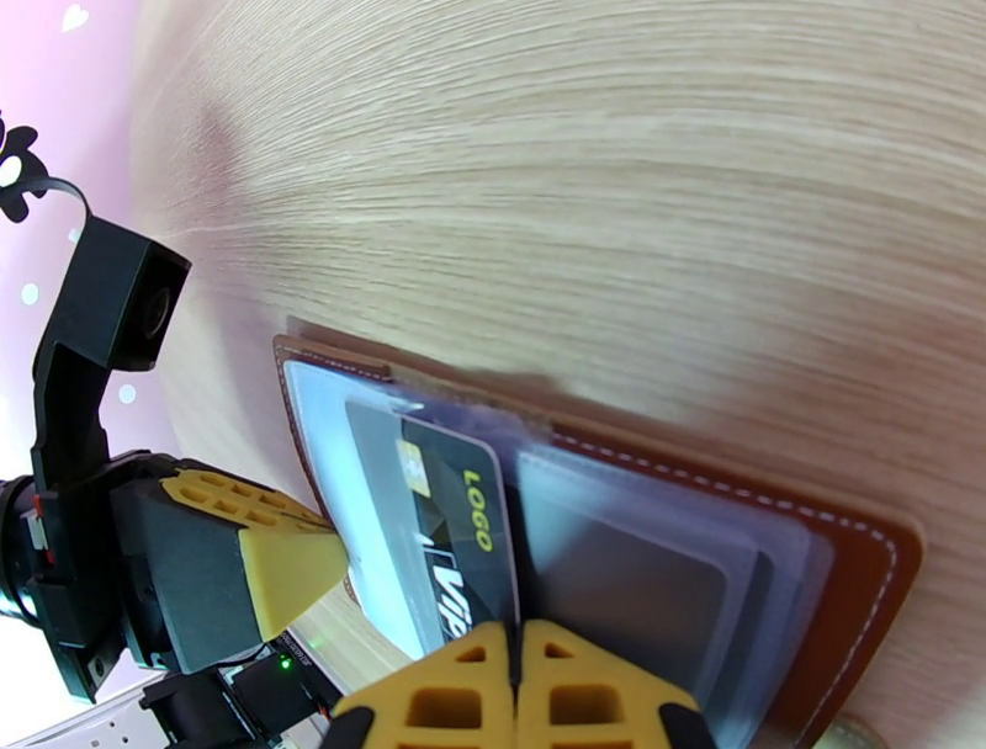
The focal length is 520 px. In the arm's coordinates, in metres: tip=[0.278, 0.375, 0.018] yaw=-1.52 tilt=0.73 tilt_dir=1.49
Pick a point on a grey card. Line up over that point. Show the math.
Grey card: pixel (630, 579)
Spot straight below the gripper: (562, 609)
Offset right in the picture ≈ 0.016 m
Offset up in the picture ≈ 0.022 m
Picture right, in the arm's axes = (cos(yaw), sin(yaw)) = (cos(-1.52), sin(-1.52)) = (0.051, -0.999)
Picture up, in the arm's axes = (-sin(yaw), cos(yaw)) = (0.999, 0.051)
Move = offset right × picture right + offset up × picture up = 0.016 × (0.051, -0.999) + 0.022 × (0.999, 0.051) = (0.023, -0.015) m
New position = tip + move = (0.278, 0.375) + (0.023, -0.015) = (0.301, 0.360) m
Length of the move = √(0.023² + (-0.015)²) = 0.027 m
Lined up already (within 0.02 m)? 0.027 ≥ 0.02, so no
